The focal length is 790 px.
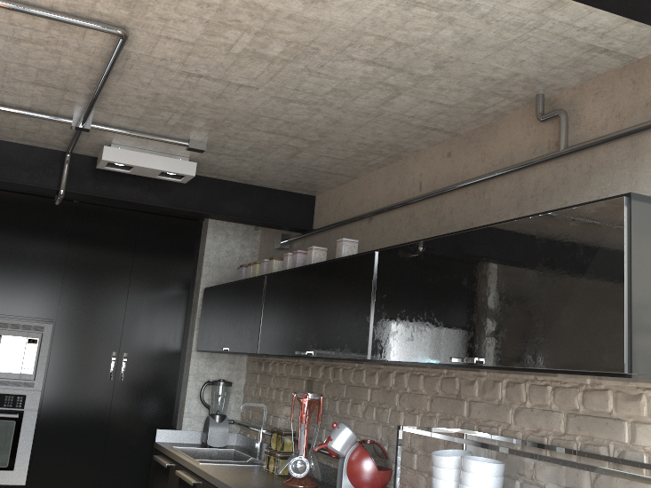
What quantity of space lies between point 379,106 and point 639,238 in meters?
1.41

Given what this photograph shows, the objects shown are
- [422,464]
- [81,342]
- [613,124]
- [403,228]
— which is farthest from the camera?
[81,342]

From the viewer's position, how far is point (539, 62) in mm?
2453

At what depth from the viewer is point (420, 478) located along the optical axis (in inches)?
127

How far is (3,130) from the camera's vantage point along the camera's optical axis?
3887mm

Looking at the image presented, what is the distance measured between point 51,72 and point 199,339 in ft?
8.64

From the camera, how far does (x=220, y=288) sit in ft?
16.3

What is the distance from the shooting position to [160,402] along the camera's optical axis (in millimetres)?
5398

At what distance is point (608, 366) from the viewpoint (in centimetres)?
181

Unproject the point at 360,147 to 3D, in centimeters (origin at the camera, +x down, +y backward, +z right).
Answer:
(-45, -361, 16)

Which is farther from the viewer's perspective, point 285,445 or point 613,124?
point 285,445

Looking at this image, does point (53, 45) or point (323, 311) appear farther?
point (323, 311)

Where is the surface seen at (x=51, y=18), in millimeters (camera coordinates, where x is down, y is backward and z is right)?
(-693, -2375, -840)

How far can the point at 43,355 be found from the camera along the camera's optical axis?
513cm

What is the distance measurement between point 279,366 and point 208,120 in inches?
78.2

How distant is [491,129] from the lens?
3.07 meters

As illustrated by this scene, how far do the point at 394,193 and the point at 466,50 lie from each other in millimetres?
1414

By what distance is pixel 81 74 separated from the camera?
9.70 ft

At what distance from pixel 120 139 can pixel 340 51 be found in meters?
1.72

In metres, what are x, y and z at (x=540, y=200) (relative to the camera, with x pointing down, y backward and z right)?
(-0.15, -2.73, 0.75)

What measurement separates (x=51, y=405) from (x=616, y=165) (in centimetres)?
400

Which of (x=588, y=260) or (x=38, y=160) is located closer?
(x=588, y=260)

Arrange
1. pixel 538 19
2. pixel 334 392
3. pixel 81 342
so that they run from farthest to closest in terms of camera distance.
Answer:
pixel 81 342 → pixel 334 392 → pixel 538 19
